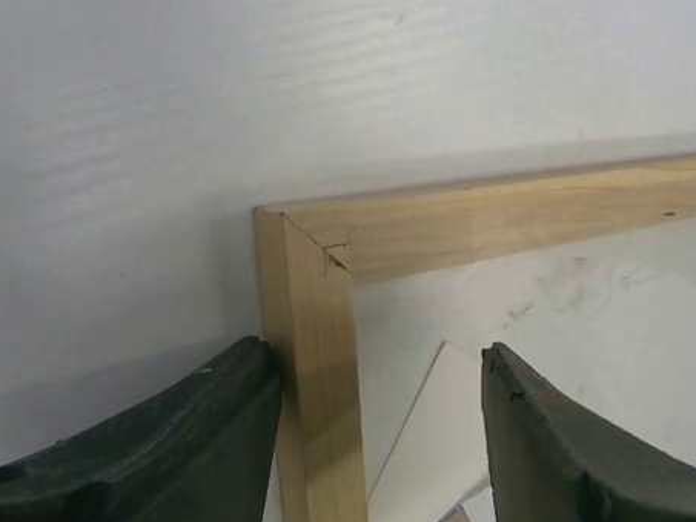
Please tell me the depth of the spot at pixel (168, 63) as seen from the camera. 134 millimetres
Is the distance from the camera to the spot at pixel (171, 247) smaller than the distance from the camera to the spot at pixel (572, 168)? yes
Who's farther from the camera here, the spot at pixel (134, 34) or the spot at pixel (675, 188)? the spot at pixel (675, 188)
